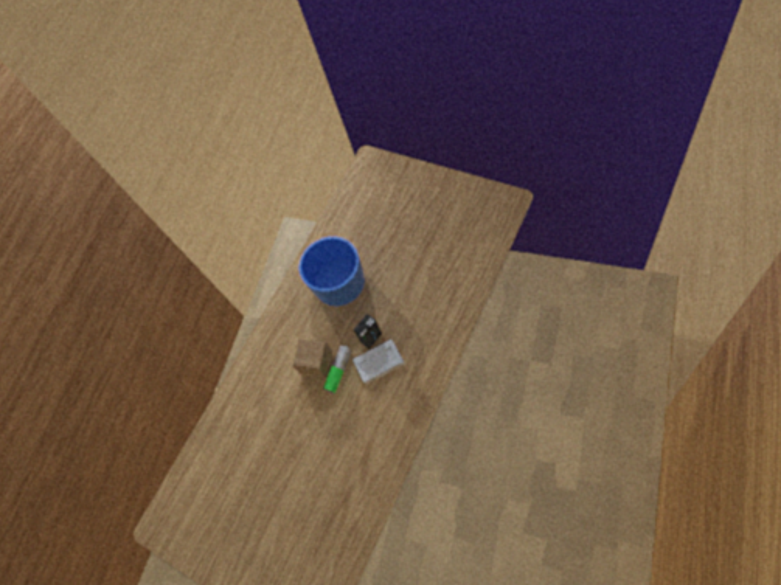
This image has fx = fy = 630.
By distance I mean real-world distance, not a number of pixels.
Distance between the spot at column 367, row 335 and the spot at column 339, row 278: 12.5 centimetres
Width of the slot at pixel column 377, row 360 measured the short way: 1.9 centimetres
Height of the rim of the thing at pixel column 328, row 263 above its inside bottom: 5.8 centimetres
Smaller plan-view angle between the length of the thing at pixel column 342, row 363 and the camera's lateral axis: 70°
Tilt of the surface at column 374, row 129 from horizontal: 90°
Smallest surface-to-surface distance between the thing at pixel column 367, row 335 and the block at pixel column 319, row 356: 4.2 centimetres
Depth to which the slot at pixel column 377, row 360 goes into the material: 0.4 centimetres
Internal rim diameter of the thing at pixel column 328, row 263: 8.1 centimetres
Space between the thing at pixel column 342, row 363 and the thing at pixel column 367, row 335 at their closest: 1.7 centimetres
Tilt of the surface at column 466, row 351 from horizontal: 4°
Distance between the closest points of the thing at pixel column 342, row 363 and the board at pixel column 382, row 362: 0.7 centimetres
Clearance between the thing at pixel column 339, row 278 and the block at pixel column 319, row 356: 6.6 centimetres
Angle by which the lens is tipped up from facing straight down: 27°
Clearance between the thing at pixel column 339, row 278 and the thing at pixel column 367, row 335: 5.1 centimetres
